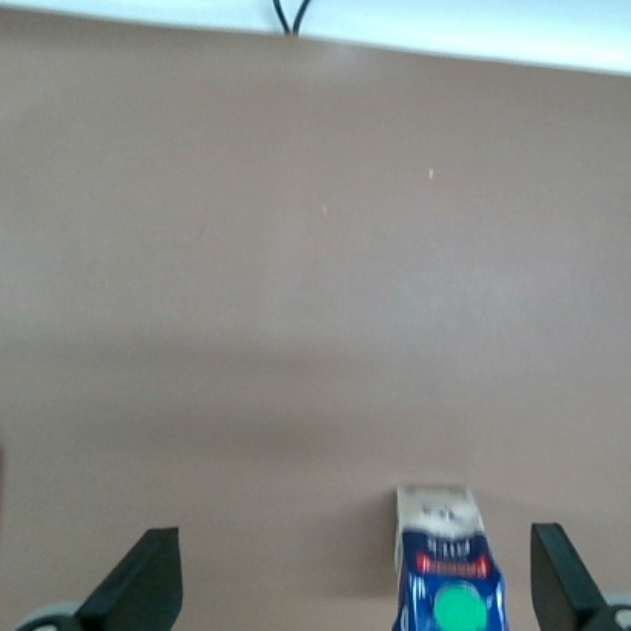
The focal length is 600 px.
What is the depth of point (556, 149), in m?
0.616
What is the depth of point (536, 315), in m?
0.614
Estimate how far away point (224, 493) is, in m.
0.596
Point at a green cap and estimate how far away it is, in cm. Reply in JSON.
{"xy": [458, 608], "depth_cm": 40.4}
